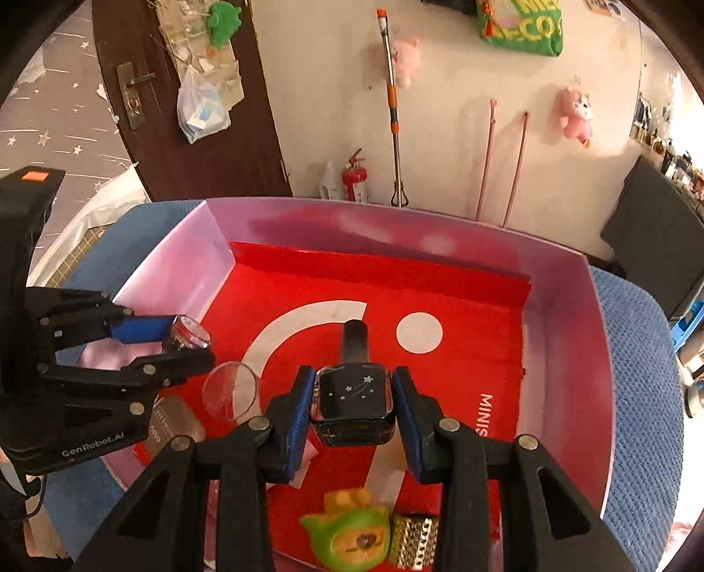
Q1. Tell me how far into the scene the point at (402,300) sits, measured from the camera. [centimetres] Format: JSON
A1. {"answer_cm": 20.1}

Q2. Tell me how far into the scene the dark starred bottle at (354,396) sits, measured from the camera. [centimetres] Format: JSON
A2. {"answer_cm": 10.3}

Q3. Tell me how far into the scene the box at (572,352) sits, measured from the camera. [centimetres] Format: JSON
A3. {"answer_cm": 12.2}

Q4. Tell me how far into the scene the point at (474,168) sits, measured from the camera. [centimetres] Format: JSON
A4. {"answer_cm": 103.4}

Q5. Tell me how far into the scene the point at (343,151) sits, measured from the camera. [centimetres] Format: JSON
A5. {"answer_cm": 120.9}

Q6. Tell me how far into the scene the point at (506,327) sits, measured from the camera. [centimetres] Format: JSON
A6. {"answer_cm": 17.4}

